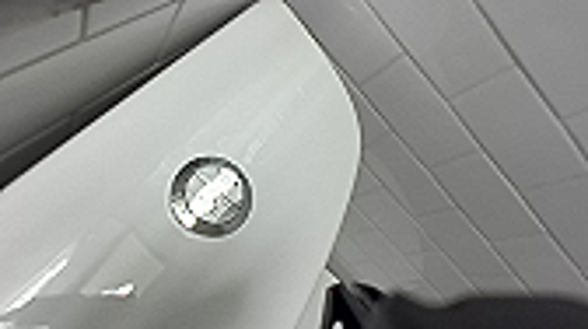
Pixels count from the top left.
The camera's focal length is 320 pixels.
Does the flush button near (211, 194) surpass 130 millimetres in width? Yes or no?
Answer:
no
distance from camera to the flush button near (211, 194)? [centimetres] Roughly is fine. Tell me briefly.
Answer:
The flush button near (211, 194) has a depth from the camera of 23 centimetres.
